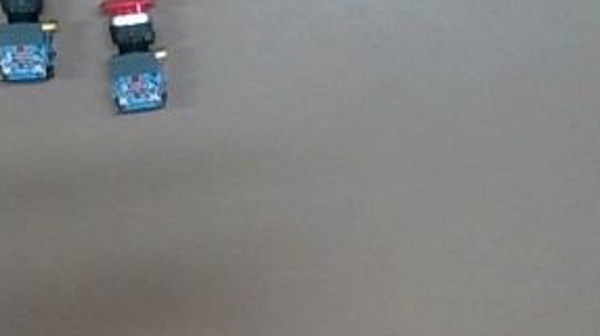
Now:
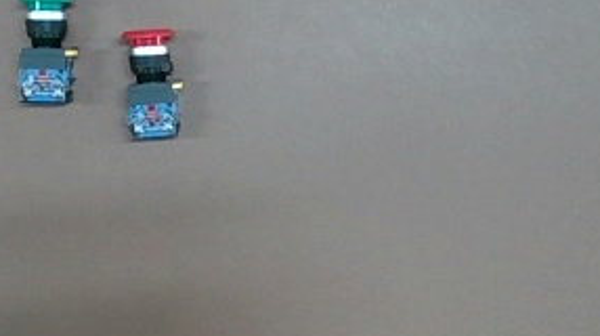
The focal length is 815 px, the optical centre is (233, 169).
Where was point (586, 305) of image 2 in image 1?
[594, 256]
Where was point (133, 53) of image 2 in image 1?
[113, 23]
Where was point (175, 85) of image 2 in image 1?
[158, 53]
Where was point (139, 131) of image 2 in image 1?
[124, 103]
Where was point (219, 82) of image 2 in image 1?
[204, 49]
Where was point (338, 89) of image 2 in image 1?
[328, 48]
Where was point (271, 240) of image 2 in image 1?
[268, 208]
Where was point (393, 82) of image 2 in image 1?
[385, 38]
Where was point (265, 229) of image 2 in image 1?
[260, 197]
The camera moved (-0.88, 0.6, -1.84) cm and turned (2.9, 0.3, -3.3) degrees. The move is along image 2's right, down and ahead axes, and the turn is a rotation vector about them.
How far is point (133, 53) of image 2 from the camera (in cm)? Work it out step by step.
Same point in image 1: (113, 23)
Lens distortion: small
Corrected for the turn = (113, 23) rotated by (-2.9, -0.3, 3.3) degrees = (117, 58)
Shift in x = 117 - 133 = -16 px
Pixels from centre = 117 - 233 = -116 px
Depth = (focal length × move right - pixels from centre × move ahead) / shift = (815 × (-0.88) - (-116) × (-1.84)) / (-16) = (-717.2 - 213.44) / (-16) = -930.64 / (-16) = 58.2 cm
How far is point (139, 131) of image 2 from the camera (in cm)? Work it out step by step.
Same point in image 1: (124, 103)
Lens distortion: small
Corrected for the turn = (124, 103) rotated by (-2.9, -0.3, 3.3) degrees = (123, 138)
Shift in x = 123 - 139 = -16 px
Pixels from centre = 123 - 233 = -110 px
Depth = (focal length × move right - pixels from centre × move ahead) / shift = (815 × (-0.88) - (-110) × (-1.84)) / (-16) = (-717.2 - 202.4) / (-16) = -919.6 / (-16) = 57.5 cm
